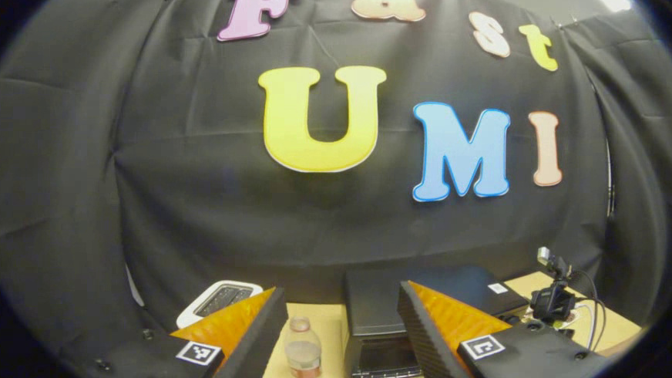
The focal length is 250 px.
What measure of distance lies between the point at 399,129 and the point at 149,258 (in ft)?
3.049

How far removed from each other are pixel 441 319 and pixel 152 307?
3.474ft

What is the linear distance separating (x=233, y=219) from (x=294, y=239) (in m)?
0.178

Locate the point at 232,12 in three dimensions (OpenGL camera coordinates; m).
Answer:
(-0.362, 0.691, -0.586)

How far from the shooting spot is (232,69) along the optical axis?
1.987 ft

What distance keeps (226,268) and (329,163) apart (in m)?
0.467

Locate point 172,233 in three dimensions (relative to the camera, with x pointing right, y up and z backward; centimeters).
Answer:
(-50.0, -15.9, -62.3)

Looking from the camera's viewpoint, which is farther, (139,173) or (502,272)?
(502,272)

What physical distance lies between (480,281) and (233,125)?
763 mm

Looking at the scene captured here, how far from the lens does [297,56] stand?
619mm

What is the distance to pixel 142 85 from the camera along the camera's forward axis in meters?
0.570

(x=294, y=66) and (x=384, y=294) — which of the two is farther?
(x=294, y=66)

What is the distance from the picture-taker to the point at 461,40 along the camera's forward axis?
61.7 cm

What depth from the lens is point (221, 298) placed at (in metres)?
0.459

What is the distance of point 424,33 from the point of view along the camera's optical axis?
612mm

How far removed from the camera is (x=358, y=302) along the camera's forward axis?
1.385ft

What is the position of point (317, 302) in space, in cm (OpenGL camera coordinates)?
(-5.5, -39.8, -68.9)

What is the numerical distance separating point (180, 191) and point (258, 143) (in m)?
0.283

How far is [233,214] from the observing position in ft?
2.072

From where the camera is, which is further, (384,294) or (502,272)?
(502,272)

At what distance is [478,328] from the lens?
8.0 cm
